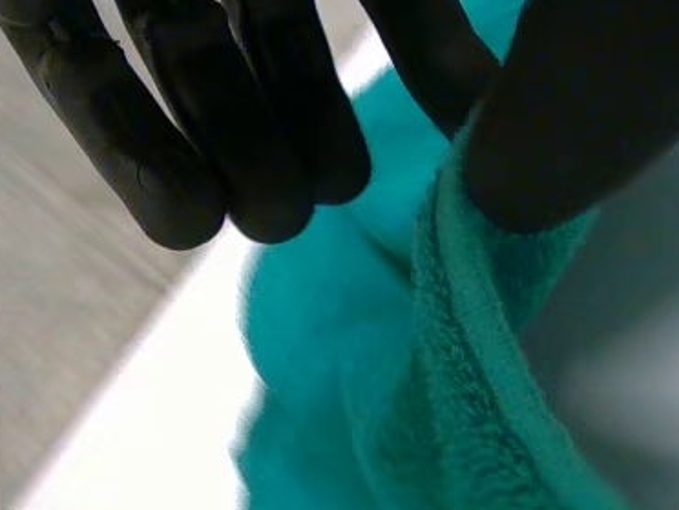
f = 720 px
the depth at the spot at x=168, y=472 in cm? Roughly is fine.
45

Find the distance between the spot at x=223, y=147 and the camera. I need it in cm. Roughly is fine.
12

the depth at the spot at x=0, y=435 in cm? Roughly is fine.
60

